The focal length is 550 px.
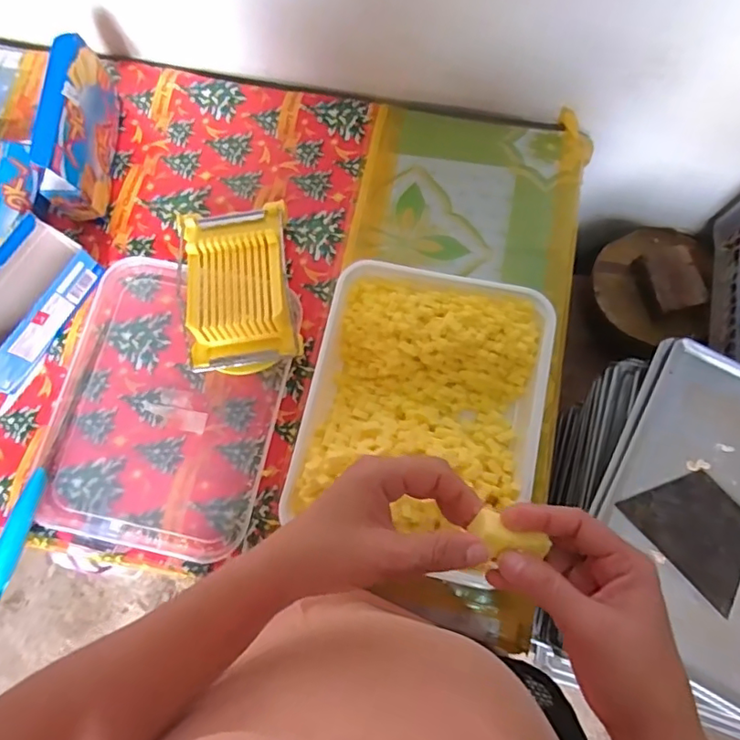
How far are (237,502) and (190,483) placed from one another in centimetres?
5.5

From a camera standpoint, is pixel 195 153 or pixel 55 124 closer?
pixel 55 124

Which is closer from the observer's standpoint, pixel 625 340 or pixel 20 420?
pixel 20 420

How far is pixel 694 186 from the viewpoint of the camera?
2.477 feet

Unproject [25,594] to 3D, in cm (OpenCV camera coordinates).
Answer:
(-78.4, 51.0, 124.7)

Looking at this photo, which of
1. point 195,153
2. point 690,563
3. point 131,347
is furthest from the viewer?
point 195,153

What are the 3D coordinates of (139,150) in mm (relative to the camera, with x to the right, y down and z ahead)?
(-293, -279, 696)

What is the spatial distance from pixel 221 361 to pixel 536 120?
19.72 inches

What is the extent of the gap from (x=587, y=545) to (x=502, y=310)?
0.307m

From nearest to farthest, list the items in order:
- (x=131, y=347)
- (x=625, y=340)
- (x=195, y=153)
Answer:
(x=131, y=347) → (x=195, y=153) → (x=625, y=340)

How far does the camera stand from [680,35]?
21.69 inches

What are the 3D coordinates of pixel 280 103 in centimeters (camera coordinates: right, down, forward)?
(-11.5, -34.4, 70.7)

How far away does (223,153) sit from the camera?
0.691 metres

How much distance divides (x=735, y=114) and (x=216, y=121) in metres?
0.628

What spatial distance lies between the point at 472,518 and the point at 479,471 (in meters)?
0.207

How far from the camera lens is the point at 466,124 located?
687 mm

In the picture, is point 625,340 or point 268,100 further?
point 625,340

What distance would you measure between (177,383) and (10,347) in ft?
0.558

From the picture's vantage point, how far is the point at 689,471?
57.9cm

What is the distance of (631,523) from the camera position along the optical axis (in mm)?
563

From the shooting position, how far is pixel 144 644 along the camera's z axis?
0.315 m

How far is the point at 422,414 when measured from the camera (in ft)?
1.877

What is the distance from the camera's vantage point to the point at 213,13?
0.658m
